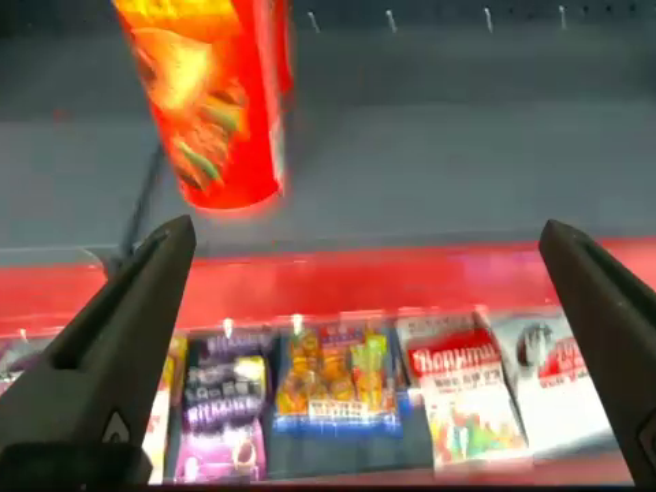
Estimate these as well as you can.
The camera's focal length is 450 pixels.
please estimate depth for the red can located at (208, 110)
I'd say 0.210 m.
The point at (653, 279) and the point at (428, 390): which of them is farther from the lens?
The point at (428, 390) is the farther one.
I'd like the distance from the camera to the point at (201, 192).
0.246 m or so.
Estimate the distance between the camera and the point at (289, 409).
Depth: 0.560 m.
